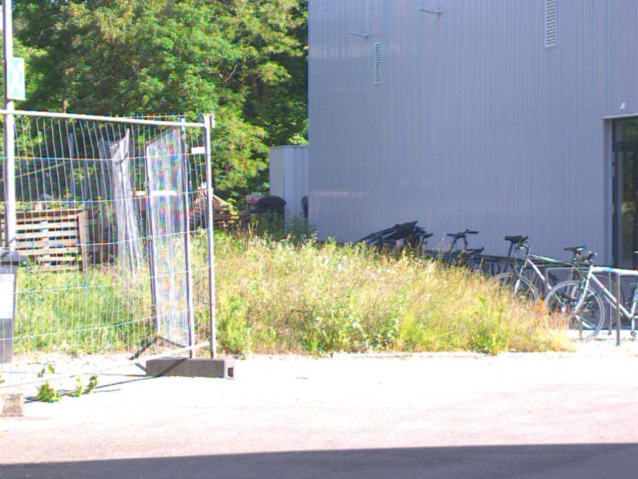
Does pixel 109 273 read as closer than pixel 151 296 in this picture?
No

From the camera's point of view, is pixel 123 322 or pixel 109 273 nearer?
pixel 123 322

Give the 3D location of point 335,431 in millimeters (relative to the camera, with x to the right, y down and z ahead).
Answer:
(100, 1169, 14147)

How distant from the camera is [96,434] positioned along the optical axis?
14.2 m

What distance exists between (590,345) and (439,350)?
5.11 ft

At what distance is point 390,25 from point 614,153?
2022 centimetres

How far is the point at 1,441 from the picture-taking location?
13.9 metres

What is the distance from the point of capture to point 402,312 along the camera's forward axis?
2234 cm

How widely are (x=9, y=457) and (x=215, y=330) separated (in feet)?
29.0

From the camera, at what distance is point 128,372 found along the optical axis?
1852 cm

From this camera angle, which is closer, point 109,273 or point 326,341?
point 326,341

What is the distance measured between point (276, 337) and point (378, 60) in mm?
44341

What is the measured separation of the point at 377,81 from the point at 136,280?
39.1m

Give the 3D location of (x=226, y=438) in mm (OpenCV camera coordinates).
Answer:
(-558, 1186, 13873)

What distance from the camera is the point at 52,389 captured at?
664 inches

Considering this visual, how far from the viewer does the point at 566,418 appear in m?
15.0

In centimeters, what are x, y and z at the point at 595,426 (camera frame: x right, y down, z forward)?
(175, 117, 1456)

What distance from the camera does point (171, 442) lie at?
45.2 ft

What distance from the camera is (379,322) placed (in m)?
22.1

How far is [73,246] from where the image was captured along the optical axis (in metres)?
30.1

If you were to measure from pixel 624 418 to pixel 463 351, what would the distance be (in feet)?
23.6
